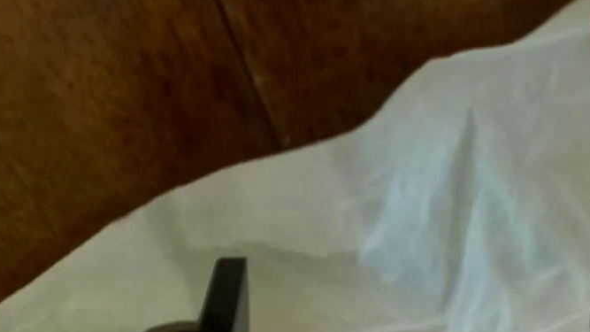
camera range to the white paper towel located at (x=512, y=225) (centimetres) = 17.8
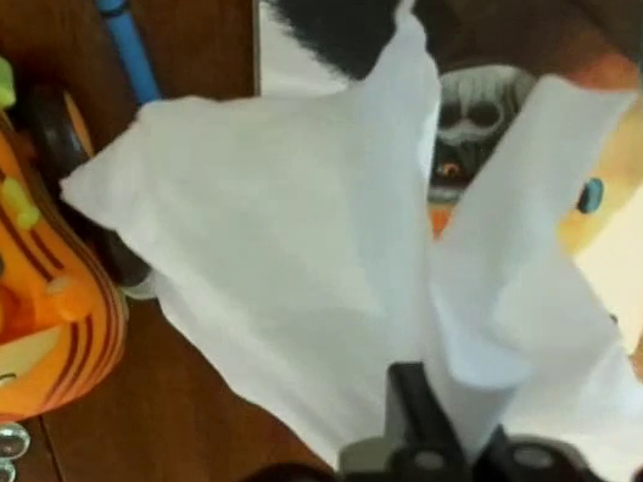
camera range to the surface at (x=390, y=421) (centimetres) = 15.6
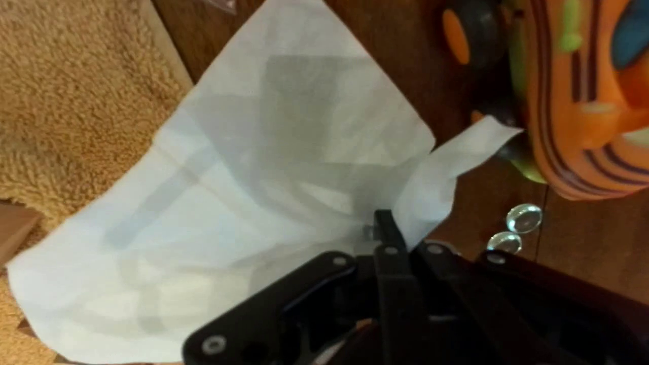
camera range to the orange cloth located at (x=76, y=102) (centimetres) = 13.6
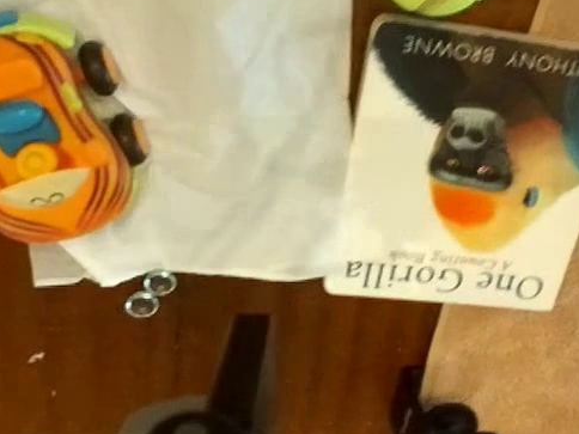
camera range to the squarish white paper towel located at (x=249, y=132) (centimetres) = 50.8
